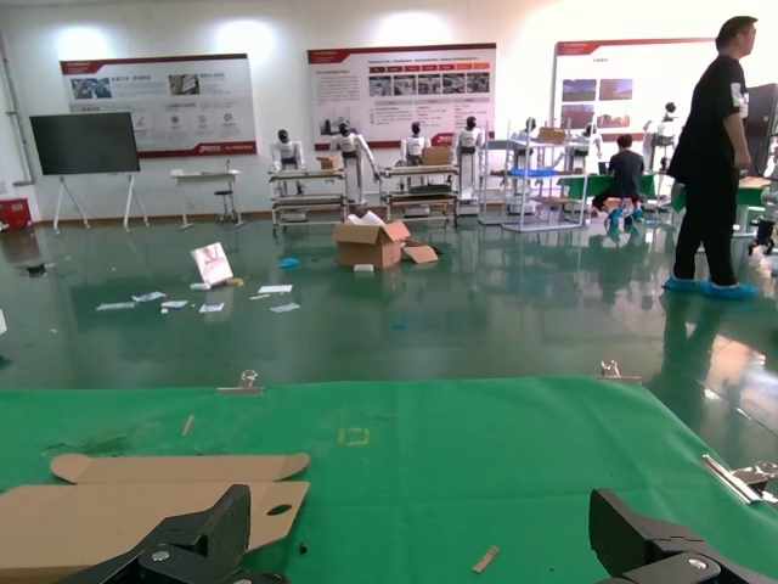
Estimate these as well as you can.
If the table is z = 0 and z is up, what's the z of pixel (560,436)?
0.0 inches
